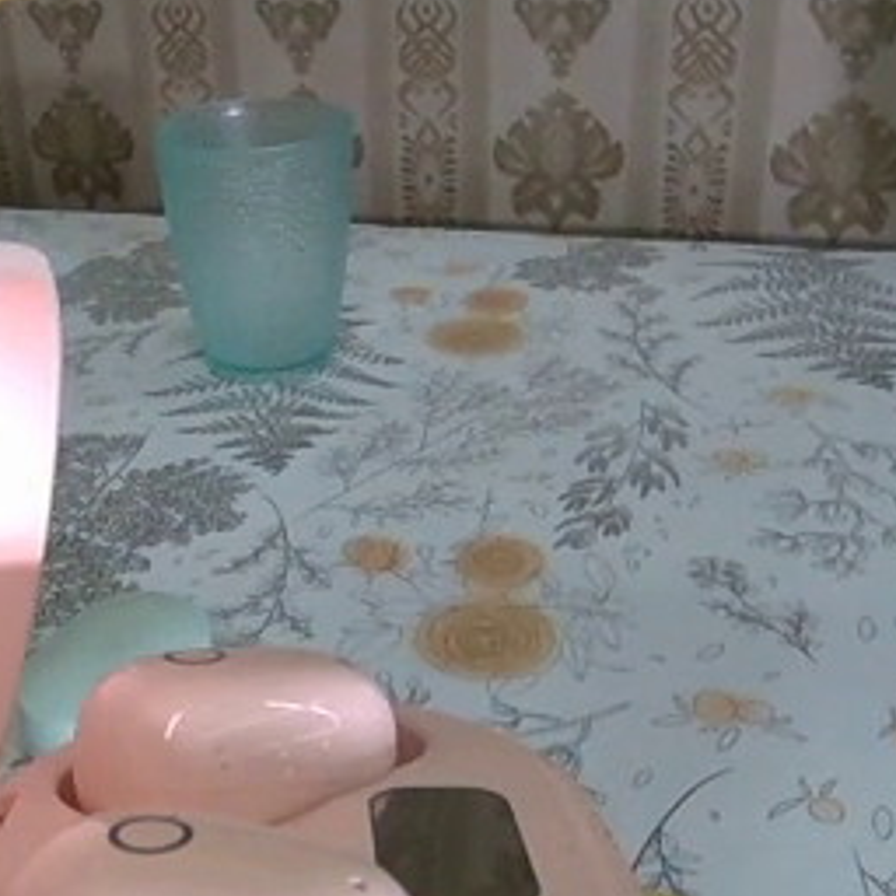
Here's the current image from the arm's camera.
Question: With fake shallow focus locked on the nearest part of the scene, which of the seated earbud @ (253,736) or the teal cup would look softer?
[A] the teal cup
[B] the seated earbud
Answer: [A]

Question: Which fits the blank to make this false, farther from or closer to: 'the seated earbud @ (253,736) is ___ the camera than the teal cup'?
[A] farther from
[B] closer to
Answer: [A]

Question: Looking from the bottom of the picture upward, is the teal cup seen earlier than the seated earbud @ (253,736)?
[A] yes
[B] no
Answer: [B]

